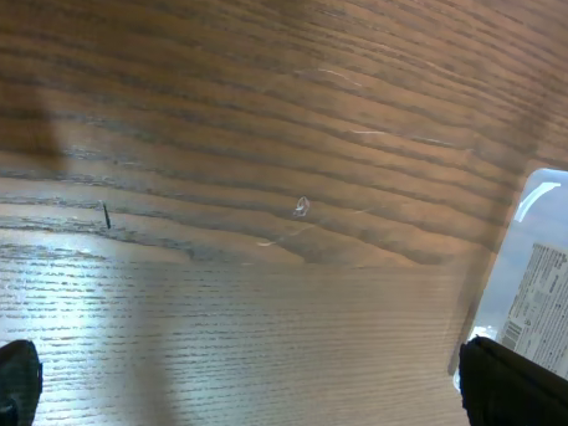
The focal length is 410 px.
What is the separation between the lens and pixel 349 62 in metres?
0.188

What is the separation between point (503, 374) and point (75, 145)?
0.150 m

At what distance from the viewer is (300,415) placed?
0.798ft

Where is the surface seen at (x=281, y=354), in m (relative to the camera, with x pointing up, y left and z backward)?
(-0.078, 0.002, -0.222)

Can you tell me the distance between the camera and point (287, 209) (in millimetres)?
196

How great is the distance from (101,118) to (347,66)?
110mm

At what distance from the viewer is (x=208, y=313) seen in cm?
19.4

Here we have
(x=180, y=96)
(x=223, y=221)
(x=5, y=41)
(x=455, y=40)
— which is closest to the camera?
(x=5, y=41)

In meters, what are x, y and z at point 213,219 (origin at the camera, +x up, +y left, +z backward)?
(-0.003, 0.032, -0.181)

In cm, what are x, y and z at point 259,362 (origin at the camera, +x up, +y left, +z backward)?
(-8.1, 1.4, -21.7)

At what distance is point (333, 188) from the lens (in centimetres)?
20.4

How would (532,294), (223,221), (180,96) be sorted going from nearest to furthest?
(180,96) → (223,221) → (532,294)

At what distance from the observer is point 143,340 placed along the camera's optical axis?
0.603 ft

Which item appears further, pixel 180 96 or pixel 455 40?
pixel 455 40

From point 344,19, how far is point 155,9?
82 mm

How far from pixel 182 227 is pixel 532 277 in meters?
0.201

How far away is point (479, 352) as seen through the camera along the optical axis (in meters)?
0.088

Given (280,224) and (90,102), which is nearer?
(90,102)

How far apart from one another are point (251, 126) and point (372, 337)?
0.499 feet

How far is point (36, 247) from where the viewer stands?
0.500 feet

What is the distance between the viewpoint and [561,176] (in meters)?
0.274

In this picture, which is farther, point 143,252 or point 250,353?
point 250,353

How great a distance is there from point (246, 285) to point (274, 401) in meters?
0.081
